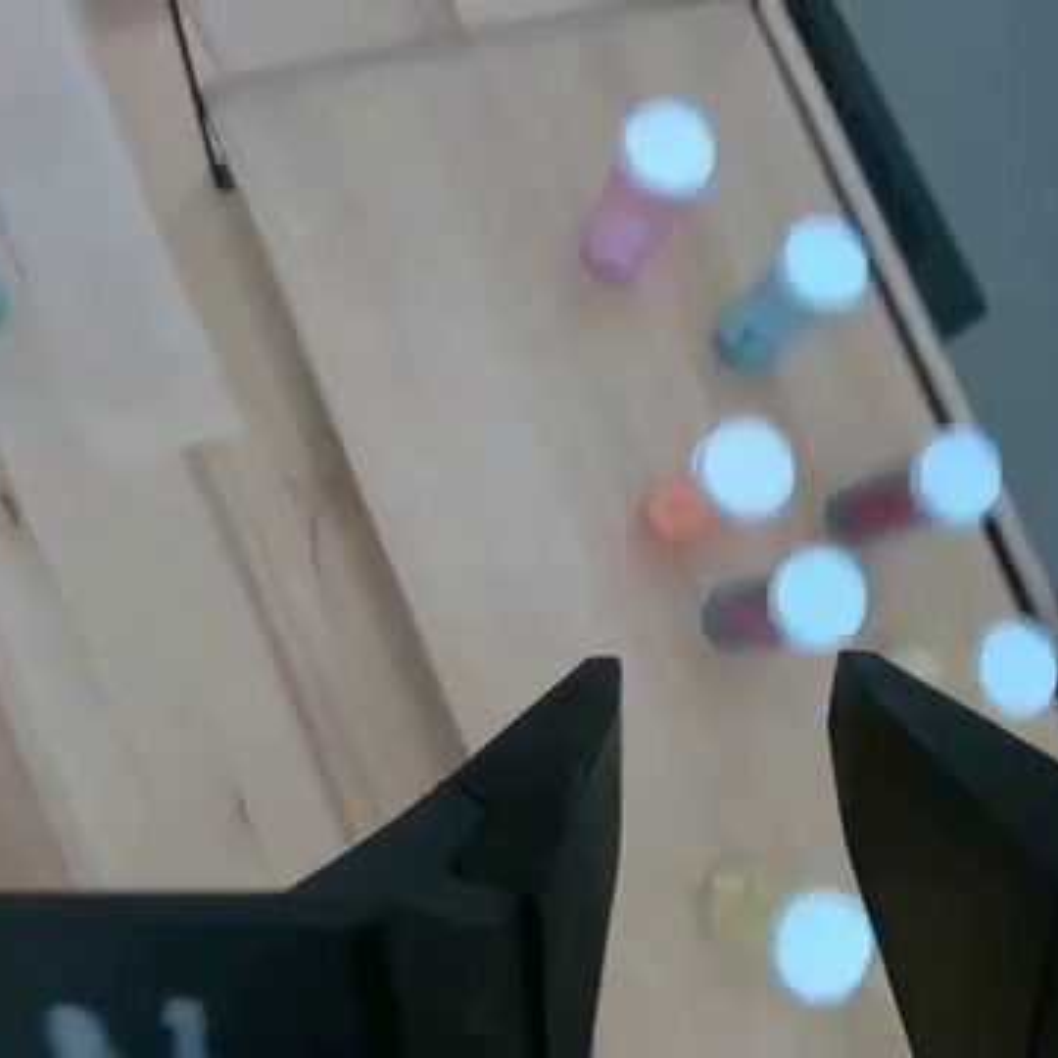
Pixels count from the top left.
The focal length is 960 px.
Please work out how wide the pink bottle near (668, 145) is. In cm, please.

2.3 centimeters.

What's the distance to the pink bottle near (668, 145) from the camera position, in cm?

26.0 centimeters.

